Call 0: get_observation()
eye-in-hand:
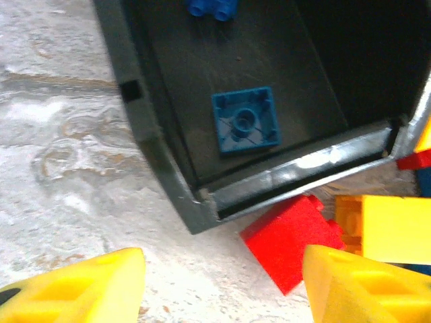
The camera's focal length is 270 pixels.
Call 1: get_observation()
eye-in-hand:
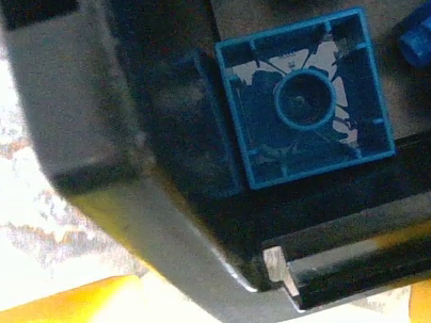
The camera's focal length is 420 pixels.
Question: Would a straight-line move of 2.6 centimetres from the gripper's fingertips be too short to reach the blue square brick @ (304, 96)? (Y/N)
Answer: Y

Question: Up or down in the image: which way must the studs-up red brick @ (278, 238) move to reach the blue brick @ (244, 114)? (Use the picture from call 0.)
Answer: up

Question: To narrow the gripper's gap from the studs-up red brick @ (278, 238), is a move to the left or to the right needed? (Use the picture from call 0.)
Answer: right

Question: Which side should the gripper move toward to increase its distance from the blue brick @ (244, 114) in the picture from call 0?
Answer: left

